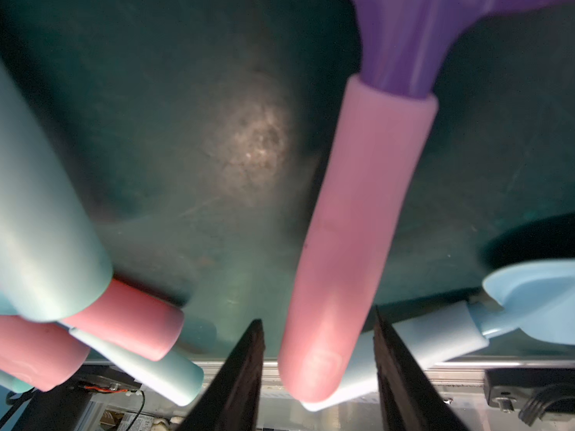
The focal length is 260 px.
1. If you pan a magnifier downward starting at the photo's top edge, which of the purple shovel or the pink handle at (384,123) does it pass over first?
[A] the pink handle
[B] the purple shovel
[B] the purple shovel
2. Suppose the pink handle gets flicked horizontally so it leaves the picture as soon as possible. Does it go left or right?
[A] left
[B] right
[B] right
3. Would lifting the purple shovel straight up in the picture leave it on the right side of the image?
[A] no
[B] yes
[B] yes
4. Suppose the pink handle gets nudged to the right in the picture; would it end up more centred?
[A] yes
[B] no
[B] no
